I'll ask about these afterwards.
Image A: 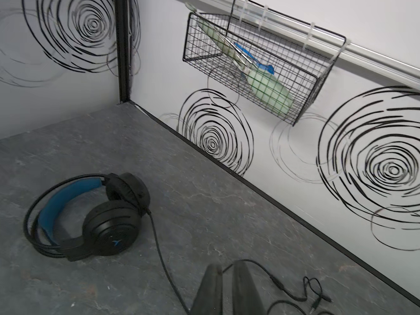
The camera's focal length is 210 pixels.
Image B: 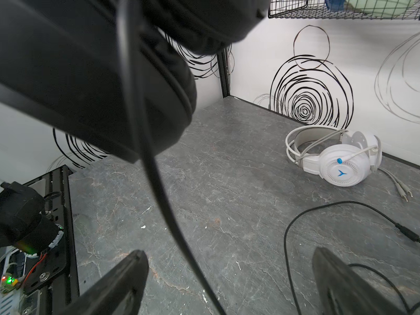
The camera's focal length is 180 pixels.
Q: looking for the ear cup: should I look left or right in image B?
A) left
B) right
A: B
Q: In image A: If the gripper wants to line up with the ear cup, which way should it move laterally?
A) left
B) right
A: A
